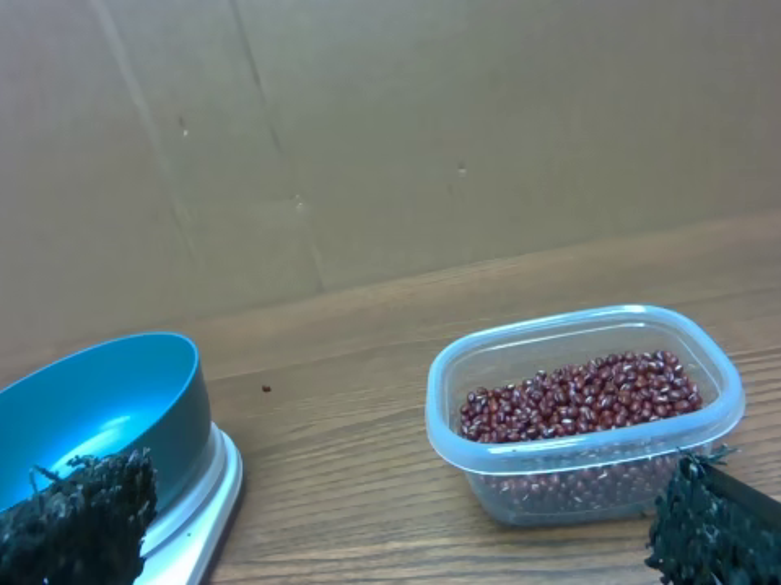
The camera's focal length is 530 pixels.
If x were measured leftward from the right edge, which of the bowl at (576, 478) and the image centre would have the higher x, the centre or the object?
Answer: the centre
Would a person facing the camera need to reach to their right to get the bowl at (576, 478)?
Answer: no
